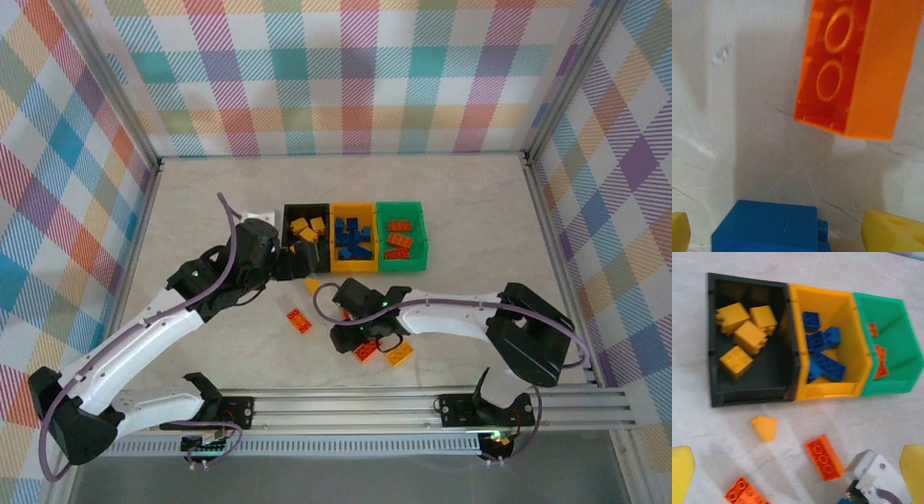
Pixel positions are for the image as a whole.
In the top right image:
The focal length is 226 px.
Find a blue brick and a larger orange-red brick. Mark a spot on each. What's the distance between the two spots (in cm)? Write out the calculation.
Blue brick: at (768, 241), depth ≈ 7.8 cm
Larger orange-red brick: at (860, 69), depth ≈ 5.9 cm
Difference across the image ≈ 5.9 cm
Depth difference = 7.8 − 5.9 = 1.9 cm
Distance = √(difference across the image² + depth difference²) = √(5.9² + 1.9²) = 6.2 cm
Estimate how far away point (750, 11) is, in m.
0.096
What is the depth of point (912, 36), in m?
0.063
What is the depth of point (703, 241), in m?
0.118
